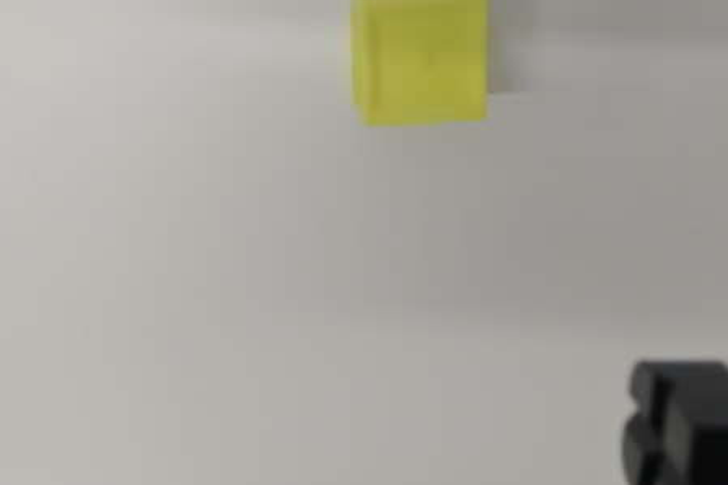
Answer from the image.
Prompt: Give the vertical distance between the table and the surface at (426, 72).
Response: 2.0 inches.

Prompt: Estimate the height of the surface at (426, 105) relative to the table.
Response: 2.1 inches.

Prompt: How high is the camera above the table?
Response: 16.0 inches.

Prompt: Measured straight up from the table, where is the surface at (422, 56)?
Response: 2.0 inches.

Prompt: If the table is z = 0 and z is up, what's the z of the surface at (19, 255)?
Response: 0.0 inches.

